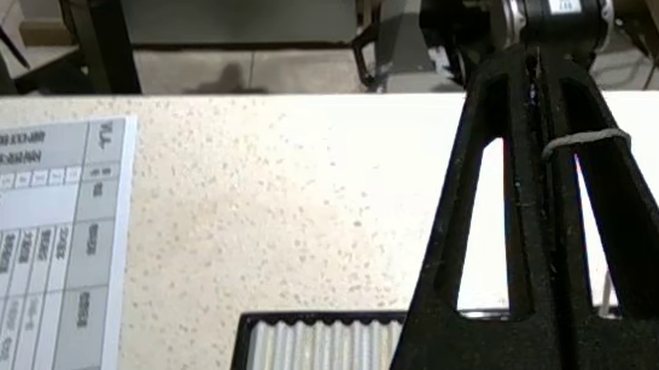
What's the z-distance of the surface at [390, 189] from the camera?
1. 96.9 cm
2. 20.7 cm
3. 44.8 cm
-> 3
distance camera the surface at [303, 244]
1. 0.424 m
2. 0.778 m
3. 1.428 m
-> 1
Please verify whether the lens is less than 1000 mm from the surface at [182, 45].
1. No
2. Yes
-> 1
